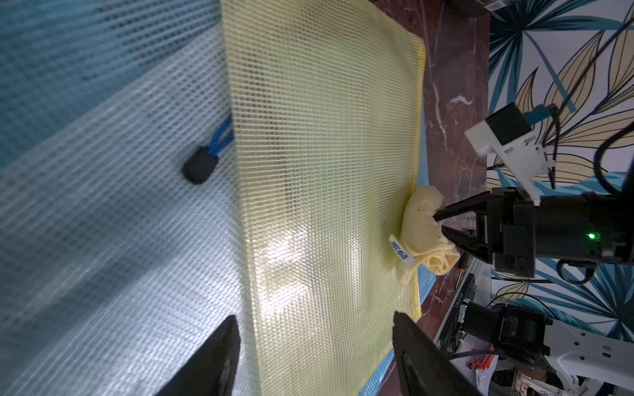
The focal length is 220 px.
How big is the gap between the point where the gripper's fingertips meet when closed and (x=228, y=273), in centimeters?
6.7

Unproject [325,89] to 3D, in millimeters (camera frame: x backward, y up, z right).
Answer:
(-171, 78, 7)

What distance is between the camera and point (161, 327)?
115mm

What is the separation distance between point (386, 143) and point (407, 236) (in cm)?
9.8

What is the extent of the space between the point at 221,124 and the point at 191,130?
16mm

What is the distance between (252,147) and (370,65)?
0.14m

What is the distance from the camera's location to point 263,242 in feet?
0.49

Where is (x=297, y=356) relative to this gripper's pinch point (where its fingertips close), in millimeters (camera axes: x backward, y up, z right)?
(-83, -69, -16)

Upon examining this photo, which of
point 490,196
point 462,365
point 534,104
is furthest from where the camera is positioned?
point 462,365

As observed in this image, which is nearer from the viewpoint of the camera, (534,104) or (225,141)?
(225,141)

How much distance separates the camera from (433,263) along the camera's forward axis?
0.23 meters

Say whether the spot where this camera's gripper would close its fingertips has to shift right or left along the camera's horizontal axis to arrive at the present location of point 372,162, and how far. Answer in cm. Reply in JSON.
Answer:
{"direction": "right", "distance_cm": 5.6}

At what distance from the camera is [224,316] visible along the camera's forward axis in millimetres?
137

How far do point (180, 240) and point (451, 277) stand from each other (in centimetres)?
50.1

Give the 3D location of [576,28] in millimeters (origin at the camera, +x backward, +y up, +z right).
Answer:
(-428, 306, 504)

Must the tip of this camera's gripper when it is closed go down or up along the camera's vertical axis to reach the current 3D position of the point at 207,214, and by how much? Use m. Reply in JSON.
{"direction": "up", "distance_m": 0.042}

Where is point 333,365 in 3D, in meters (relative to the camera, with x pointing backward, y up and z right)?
(-0.209, -0.149, 0.016)

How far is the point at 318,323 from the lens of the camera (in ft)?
0.63

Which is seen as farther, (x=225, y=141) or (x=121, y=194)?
(x=225, y=141)

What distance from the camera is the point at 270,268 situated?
0.15 meters

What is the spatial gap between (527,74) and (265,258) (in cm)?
68.6

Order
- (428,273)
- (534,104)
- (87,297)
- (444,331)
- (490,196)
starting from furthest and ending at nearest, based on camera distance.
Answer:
(534,104) → (444,331) → (428,273) → (490,196) → (87,297)

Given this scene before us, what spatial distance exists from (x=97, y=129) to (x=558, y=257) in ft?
1.13

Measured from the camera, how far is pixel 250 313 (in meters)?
0.15

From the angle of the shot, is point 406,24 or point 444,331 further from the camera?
point 444,331

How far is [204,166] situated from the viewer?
0.383 feet

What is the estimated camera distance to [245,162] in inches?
5.32
